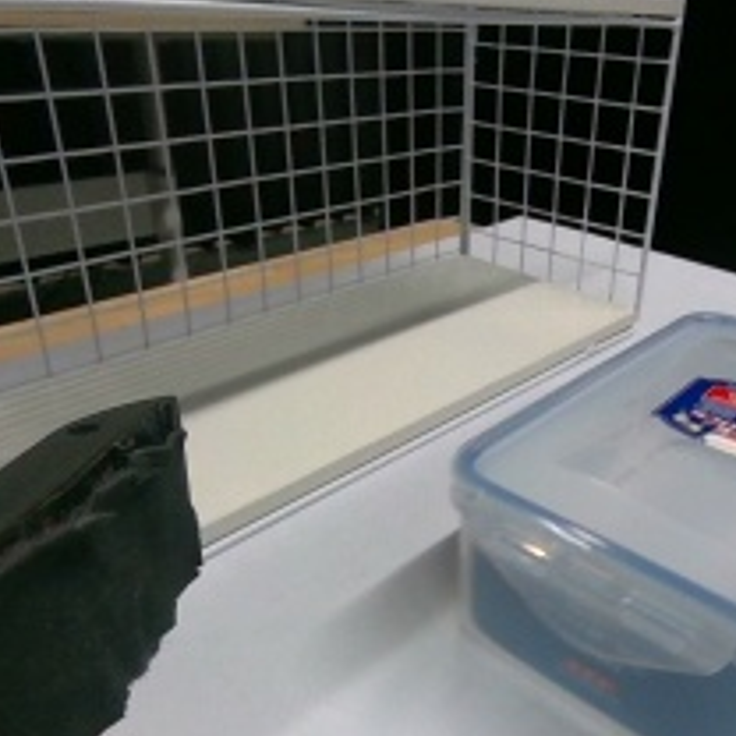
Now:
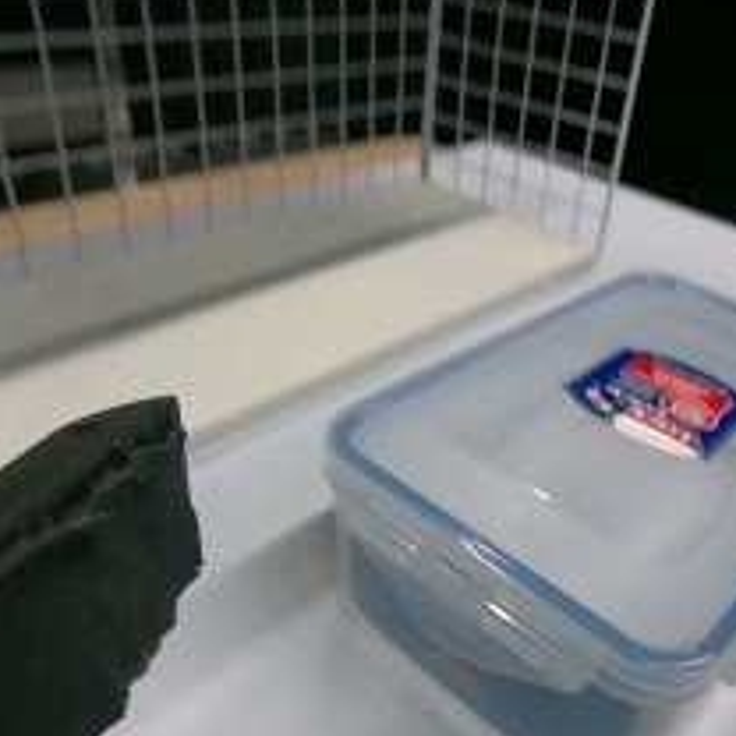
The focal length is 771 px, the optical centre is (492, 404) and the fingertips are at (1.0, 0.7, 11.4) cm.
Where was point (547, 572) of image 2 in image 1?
[675, 567]
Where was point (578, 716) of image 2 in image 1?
[711, 703]
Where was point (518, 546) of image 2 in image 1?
[643, 547]
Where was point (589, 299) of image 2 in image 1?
[656, 338]
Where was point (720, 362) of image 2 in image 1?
out of view
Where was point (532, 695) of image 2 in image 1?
[666, 688]
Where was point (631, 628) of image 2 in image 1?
out of view
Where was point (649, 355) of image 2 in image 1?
[723, 382]
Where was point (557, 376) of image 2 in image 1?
[645, 404]
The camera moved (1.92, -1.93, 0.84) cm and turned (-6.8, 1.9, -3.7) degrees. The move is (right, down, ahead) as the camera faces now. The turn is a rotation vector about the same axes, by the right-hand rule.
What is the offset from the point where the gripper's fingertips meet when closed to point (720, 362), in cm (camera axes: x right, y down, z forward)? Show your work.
Same point in image 1: out of view, so can't triangulate
Estimated depth ~ 27.6 cm
Right of the camera = (x - centre x) * depth / focal length = (720 - 492) * 27.6 / 771 = 8.2 cm
Down from the camera = (y - centre y) * depth / focal length = (362 - 404) * 27.6 / 771 = -1.5 cm
Offset = (right, down, depth) - fingertips = (8.2, -1.5, 27.6) - (1.0, 0.7, 11.4) = (7.2, -2.2, 16.2) cm
If I closed now, would that point be between the fingertips? no
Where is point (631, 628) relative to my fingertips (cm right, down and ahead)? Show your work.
Same point in image 1: out of view, so can't triangulate
Estimated depth ~ 17.1 cm
Right of the camera = (x - centre x) * depth / focal length = (631 - 492) * 17.1 / 771 = 3.1 cm
Down from the camera = (y - centre y) * depth / focal length = (628 - 404) * 17.1 / 771 = 5.0 cm
Offset = (right, down, depth) - fingertips = (3.1, 5.0, 17.1) - (1.0, 0.7, 11.4) = (2.1, 4.3, 5.7) cm
If I closed now, would that point be between the fingertips? no
